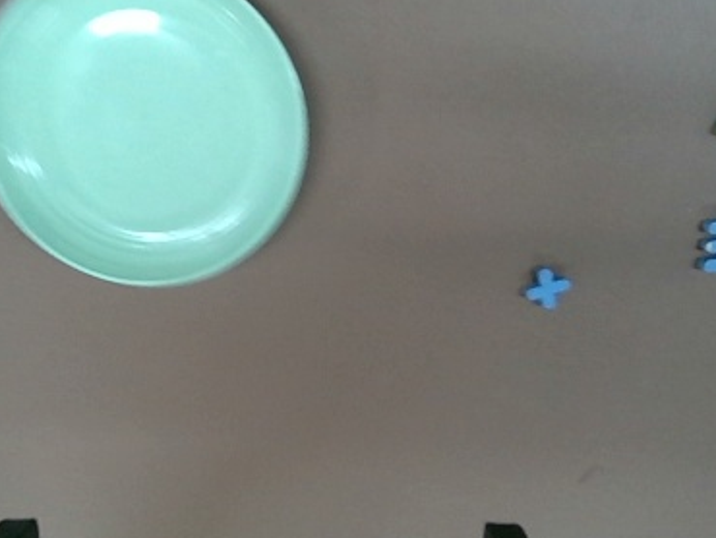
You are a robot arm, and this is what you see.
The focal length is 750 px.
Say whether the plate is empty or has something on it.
The plate is empty.
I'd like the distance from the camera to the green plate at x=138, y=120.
465mm
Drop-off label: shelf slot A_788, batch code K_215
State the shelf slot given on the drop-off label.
The shelf slot on the label is A_788.
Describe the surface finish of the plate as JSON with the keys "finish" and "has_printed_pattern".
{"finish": "glossy", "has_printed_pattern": false}
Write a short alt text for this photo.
Mint green plate and small blue pieces on a brownish-grey surface
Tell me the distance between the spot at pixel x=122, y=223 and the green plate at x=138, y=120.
69mm
